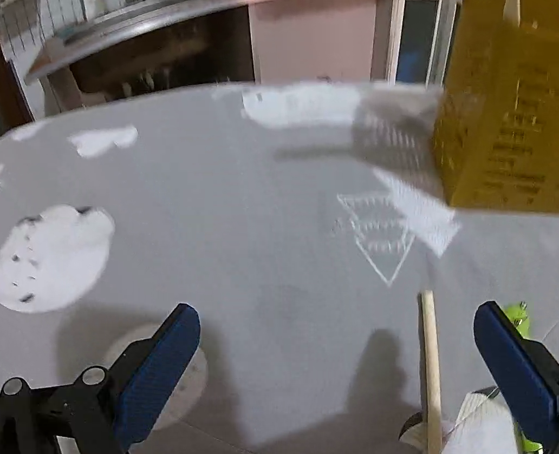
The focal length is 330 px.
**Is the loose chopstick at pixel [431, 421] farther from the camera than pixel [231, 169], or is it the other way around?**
Pixel [231, 169] is further away.

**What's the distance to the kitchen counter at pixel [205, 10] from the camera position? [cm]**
It's about 71.3 cm away.

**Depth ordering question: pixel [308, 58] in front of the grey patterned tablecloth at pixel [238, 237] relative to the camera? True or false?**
false

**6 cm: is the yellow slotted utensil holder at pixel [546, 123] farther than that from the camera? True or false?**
true

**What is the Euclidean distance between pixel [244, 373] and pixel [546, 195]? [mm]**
Roughly 221 mm in a straight line.

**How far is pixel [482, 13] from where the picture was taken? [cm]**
Roughly 13.0 cm.

